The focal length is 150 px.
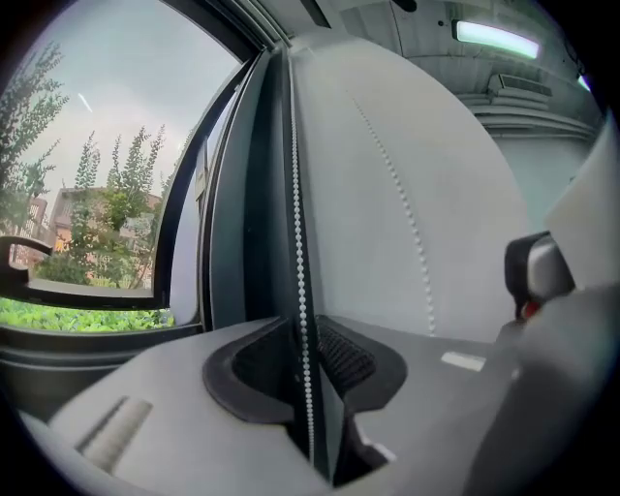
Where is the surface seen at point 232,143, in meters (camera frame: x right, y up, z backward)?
(-0.078, 0.109, -0.129)

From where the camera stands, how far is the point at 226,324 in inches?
4.31

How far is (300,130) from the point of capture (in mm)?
178

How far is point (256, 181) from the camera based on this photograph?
13.8cm

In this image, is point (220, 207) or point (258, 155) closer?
point (220, 207)

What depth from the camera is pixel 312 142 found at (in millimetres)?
166

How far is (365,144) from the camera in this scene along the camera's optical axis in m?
0.15

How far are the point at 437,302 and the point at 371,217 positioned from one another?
3.76 inches

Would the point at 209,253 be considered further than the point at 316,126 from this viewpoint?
No

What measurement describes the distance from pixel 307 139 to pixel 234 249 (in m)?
0.16

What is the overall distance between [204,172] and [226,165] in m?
0.10

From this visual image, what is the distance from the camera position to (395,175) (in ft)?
0.41

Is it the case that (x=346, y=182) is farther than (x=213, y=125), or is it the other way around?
(x=213, y=125)

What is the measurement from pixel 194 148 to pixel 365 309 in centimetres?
39.6

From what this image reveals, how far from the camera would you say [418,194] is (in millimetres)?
112

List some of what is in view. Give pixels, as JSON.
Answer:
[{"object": "chain", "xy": [299, 241]}]

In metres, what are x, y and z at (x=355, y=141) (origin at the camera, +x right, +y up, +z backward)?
(0.061, 0.128, -0.154)

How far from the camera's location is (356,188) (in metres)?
0.14
